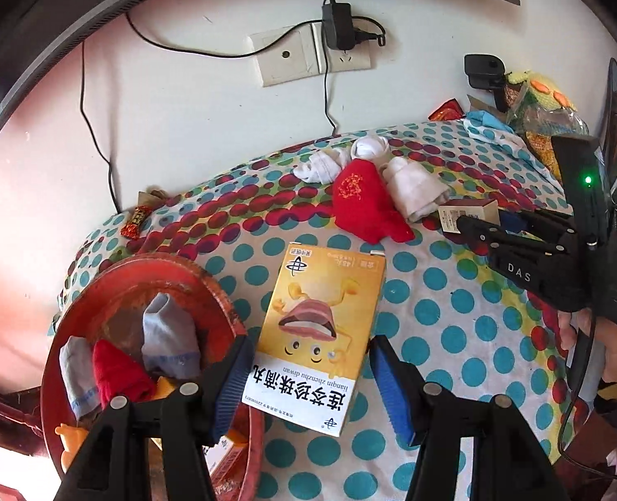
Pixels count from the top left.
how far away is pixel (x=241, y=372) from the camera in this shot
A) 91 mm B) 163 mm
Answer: A
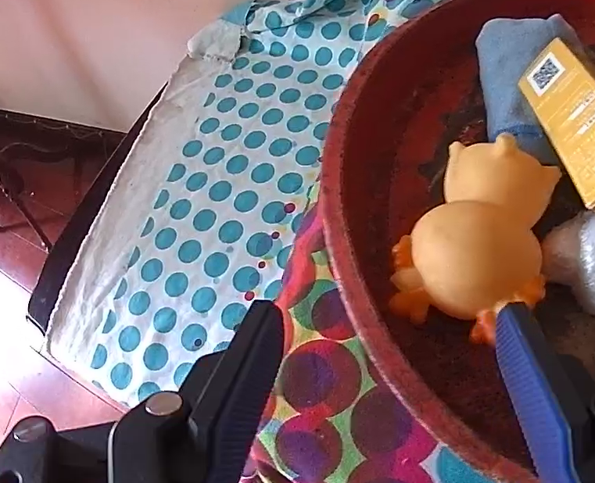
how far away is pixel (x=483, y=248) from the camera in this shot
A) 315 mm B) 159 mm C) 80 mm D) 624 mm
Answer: B
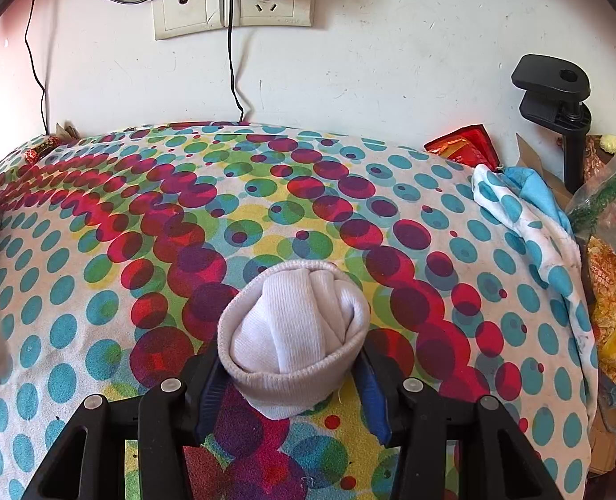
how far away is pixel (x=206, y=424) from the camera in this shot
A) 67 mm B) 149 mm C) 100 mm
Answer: A
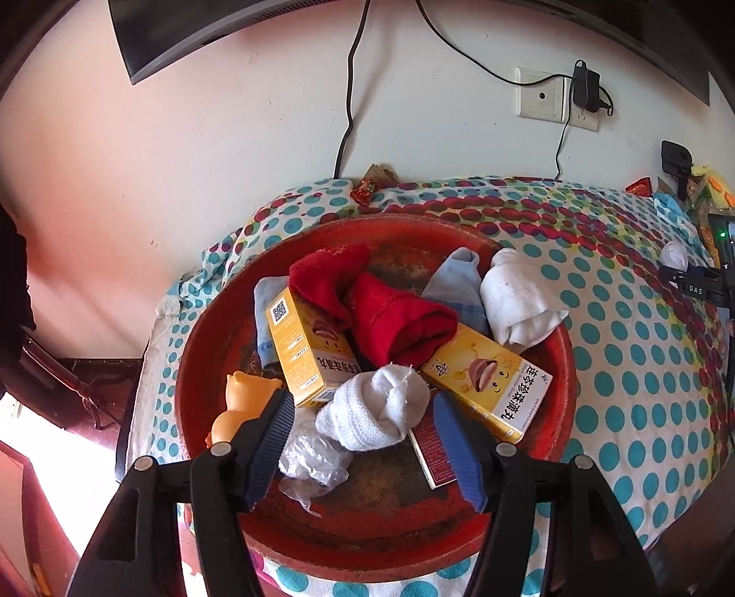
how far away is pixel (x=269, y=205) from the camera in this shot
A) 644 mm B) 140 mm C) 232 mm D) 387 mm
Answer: D
